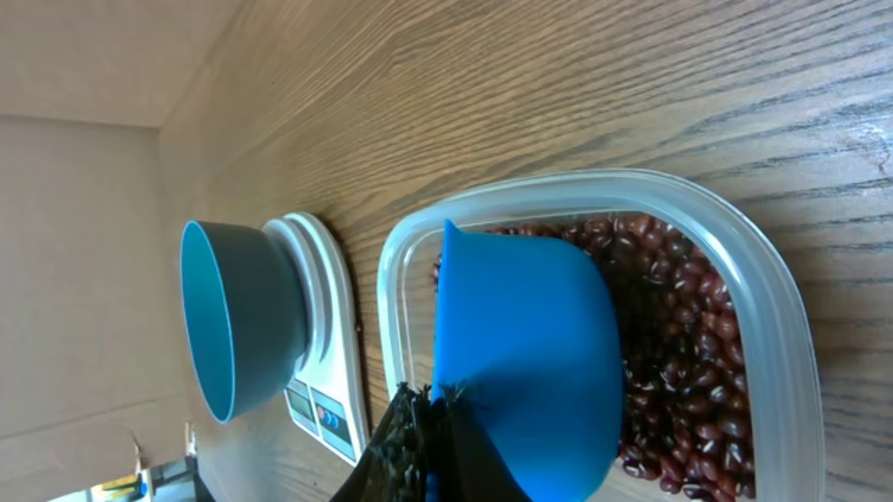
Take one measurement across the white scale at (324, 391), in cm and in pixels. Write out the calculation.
True size ~ 21.8 cm
Edge pixels: (302, 213), (332, 451)
Apparent size = sqrt((332 - 302)**2 + (451 - 213)**2) = 240 px
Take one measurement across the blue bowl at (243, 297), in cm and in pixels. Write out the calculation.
True size ~ 13.8 cm
Edge pixels: (230, 225), (260, 403)
Apparent size = sqrt((260 - 230)**2 + (403 - 225)**2) = 181 px
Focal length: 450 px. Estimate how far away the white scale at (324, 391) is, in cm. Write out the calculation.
Depth = focal length * true size / apparent size = 450 * 21.8 / 240 = 40.9 cm
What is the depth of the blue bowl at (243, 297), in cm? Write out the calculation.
Depth = focal length * true size / apparent size = 450 * 13.8 / 181 = 34.3 cm
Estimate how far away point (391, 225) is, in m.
0.33
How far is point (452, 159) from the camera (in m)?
0.27
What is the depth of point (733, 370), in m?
0.12
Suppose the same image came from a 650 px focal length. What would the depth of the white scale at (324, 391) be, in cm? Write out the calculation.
Depth = focal length * true size / apparent size = 650 * 21.8 / 240 = 59.0 cm
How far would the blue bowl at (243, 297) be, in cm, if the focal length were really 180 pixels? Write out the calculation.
Depth = focal length * true size / apparent size = 180 * 13.8 / 181 = 13.7 cm
